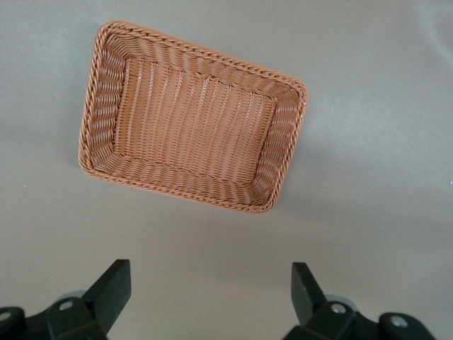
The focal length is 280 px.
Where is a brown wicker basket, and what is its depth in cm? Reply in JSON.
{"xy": [186, 120], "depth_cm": 49.9}
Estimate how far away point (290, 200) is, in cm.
57.7
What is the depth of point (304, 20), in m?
0.486
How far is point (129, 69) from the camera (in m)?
0.461
